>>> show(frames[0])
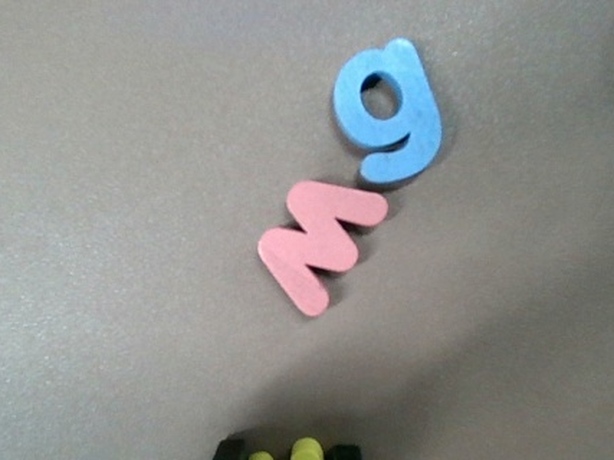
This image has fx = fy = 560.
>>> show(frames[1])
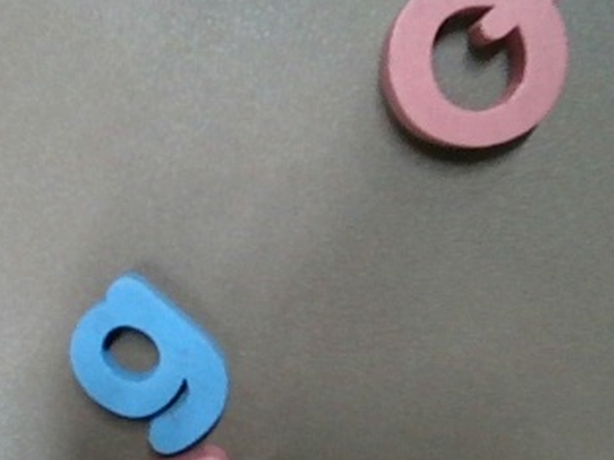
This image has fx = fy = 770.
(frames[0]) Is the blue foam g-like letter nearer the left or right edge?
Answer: right
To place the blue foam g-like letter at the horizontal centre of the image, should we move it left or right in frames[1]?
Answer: right
